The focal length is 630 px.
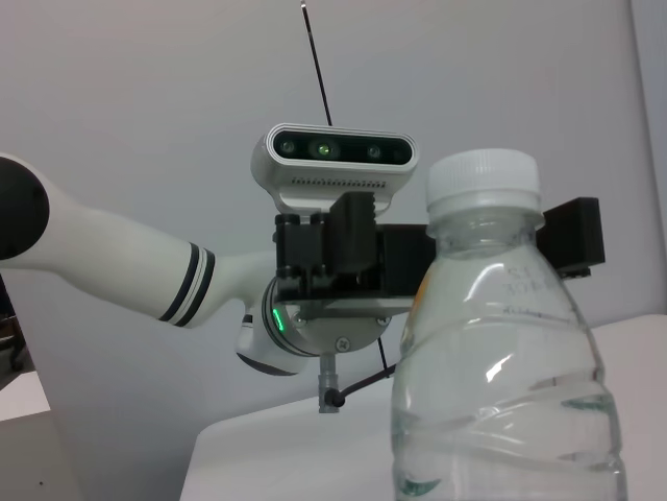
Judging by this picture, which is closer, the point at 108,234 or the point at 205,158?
the point at 108,234

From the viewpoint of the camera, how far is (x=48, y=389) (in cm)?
72.7

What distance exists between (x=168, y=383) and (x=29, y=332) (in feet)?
0.531

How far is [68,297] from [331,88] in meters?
0.374

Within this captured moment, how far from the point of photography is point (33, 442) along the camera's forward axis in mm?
1398

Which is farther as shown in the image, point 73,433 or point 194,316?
point 73,433

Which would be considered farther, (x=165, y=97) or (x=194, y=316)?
(x=165, y=97)

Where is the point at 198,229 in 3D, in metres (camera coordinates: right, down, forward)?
(-0.160, -0.026, 0.710)

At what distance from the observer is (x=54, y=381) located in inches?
28.60

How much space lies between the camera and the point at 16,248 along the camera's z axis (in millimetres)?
373

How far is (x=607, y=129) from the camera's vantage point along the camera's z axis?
2.428 feet

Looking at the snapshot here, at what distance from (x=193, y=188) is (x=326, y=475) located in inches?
13.16

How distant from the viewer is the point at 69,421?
2.427 feet

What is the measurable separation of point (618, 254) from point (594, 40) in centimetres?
25.3

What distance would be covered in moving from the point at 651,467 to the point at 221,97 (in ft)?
1.757

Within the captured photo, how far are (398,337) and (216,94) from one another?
362 millimetres

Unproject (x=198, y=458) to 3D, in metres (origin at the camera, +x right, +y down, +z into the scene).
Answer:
(-0.153, 0.222, 0.685)

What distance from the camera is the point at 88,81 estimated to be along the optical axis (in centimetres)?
66.2

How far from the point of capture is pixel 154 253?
16.30 inches

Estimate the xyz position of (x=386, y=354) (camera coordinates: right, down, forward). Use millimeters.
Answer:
(57, 128, 791)

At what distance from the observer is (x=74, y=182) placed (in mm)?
681
